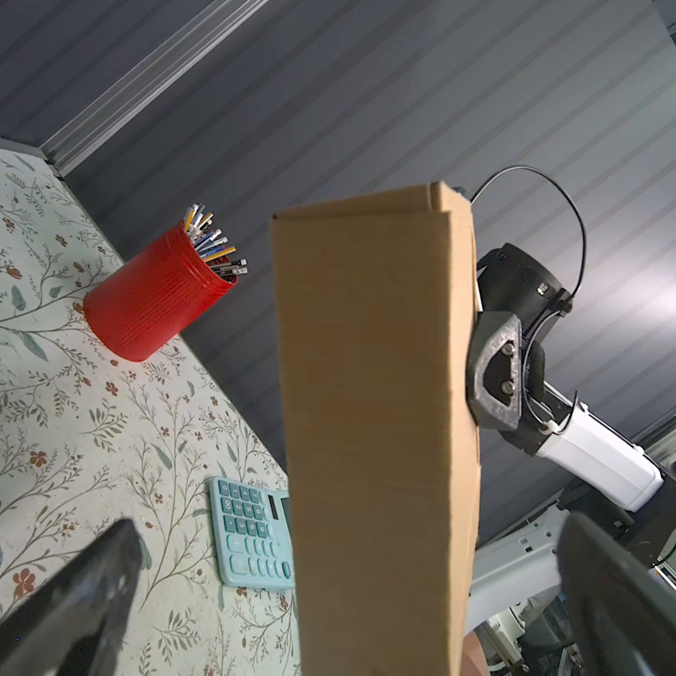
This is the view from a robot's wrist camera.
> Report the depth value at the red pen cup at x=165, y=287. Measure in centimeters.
Its depth is about 49.4 cm.
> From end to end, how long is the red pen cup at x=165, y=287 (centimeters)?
It measures roughly 15.4 cm.
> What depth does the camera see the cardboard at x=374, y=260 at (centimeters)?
That's 11.3 cm.
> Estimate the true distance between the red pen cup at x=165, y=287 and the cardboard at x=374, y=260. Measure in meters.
approx 0.440 m
